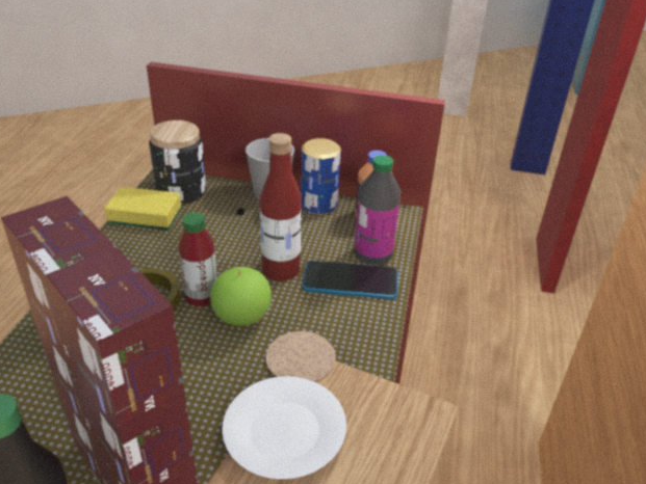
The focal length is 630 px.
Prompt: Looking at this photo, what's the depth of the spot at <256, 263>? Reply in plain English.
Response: The depth is 1.019 metres.

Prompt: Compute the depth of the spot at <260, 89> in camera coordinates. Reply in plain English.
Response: About 1.150 metres.

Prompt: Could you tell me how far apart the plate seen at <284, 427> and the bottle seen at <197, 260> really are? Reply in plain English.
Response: Close to 0.263 metres.

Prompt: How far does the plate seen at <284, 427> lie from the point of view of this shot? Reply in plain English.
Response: Around 0.762 metres.

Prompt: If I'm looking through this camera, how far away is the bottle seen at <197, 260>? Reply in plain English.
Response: Estimated at 0.882 metres.

